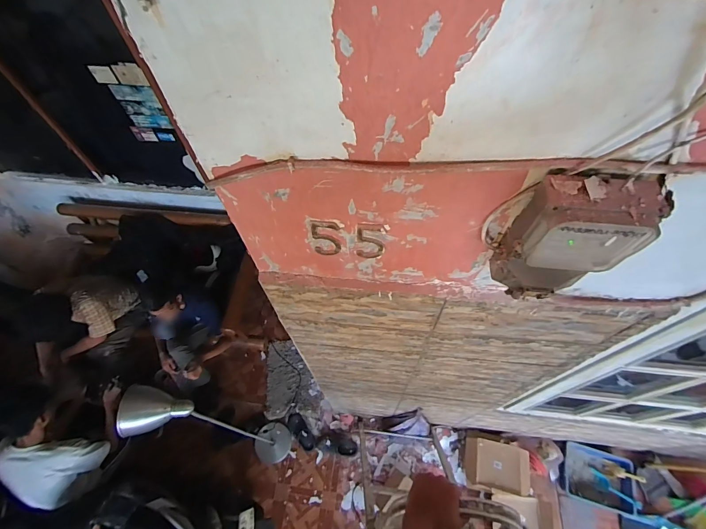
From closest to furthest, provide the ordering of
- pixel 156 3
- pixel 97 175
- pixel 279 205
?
pixel 156 3, pixel 279 205, pixel 97 175

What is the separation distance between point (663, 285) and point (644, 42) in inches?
19.50

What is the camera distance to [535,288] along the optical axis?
1.741 feet

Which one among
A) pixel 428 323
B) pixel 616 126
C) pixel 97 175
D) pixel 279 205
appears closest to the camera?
pixel 616 126

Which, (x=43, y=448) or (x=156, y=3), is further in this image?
(x=43, y=448)

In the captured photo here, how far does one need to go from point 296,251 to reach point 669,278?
66.7 cm

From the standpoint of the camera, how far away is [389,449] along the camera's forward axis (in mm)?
2237

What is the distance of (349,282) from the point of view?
72.0 centimetres

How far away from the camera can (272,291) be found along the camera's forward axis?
784 millimetres

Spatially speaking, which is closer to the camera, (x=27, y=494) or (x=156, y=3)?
(x=156, y=3)

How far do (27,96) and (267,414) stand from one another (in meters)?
2.279

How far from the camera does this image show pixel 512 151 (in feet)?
1.317

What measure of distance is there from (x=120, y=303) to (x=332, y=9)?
96.81 inches

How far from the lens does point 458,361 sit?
1065 millimetres

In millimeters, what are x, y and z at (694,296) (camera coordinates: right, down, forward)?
(618, 57, 615)

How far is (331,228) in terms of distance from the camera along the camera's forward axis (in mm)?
569

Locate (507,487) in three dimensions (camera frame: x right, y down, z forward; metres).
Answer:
(0.883, 1.272, 1.942)

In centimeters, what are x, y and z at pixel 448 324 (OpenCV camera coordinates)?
(23.0, 14.6, 82.0)

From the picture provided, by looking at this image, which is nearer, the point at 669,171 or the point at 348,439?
the point at 669,171

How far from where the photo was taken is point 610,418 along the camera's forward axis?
152.0 cm

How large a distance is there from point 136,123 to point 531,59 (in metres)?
2.137

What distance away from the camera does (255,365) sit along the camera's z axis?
2.576 meters

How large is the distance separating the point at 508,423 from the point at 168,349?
6.717 feet
